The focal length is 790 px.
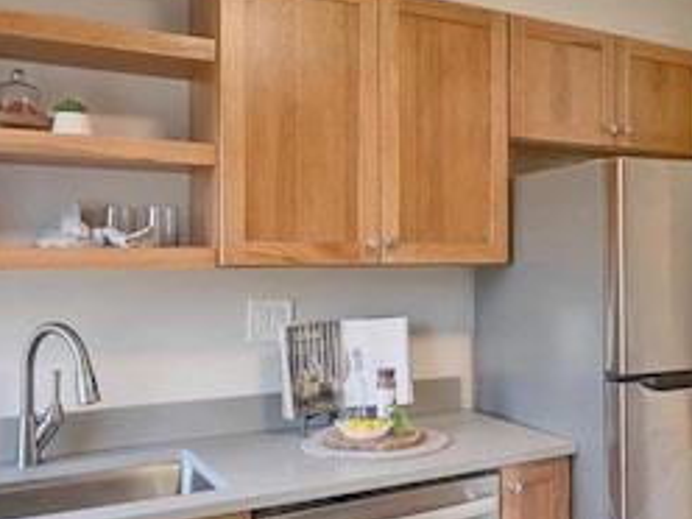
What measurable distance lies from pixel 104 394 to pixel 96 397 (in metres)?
0.22

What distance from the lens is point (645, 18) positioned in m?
2.55

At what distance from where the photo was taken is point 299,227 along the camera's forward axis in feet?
6.78

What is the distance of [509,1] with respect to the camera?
2.38 meters

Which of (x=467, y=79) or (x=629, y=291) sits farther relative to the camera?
(x=467, y=79)

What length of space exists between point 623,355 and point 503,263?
534mm

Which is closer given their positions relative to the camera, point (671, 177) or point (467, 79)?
point (671, 177)

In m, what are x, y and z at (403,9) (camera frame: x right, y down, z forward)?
(0.17, -0.67, 2.17)

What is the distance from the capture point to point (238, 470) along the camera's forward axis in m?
1.94

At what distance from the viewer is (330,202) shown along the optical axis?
209 centimetres

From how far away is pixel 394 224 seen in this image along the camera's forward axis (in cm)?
214

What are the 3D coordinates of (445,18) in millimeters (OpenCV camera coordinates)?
(286, -667, 2217)

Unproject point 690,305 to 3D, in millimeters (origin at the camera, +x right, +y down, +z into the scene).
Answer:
(881, 118, 1896)

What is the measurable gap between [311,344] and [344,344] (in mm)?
94

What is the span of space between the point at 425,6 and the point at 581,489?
137 cm

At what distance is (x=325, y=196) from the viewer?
82.3 inches

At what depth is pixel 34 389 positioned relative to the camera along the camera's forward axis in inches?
83.0

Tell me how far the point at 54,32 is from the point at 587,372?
1.45 metres

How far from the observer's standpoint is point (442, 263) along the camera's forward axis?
2.19 m

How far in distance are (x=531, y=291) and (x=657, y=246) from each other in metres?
0.44

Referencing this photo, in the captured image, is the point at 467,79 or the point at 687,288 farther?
the point at 467,79
